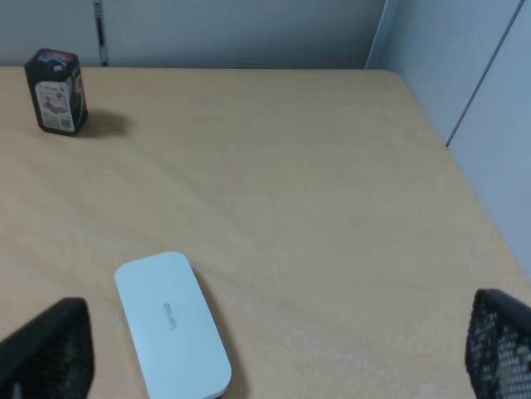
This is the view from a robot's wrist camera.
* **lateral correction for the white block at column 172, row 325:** Left.
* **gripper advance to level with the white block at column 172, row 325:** 21.2 cm.
